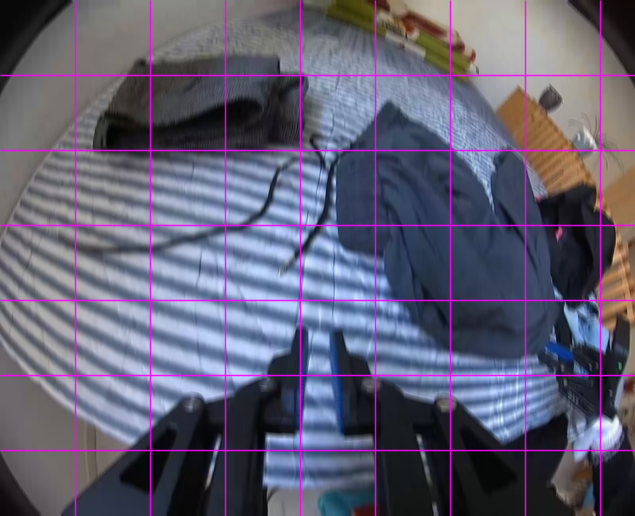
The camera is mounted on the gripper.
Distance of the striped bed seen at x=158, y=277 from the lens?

I'd estimate 7.4 in.

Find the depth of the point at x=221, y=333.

7.5 in from the camera.

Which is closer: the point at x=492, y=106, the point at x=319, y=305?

The point at x=319, y=305 is in front.

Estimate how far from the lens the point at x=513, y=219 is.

Maybe 13.8 in.

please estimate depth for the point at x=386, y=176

9.3 in, roughly.

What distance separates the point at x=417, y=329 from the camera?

Around 9.5 in.

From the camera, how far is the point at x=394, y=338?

9.1 in from the camera.

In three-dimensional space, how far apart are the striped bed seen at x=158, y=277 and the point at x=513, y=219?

Close to 21.7 in.

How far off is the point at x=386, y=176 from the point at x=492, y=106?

Roughly 67.5 in in a straight line.

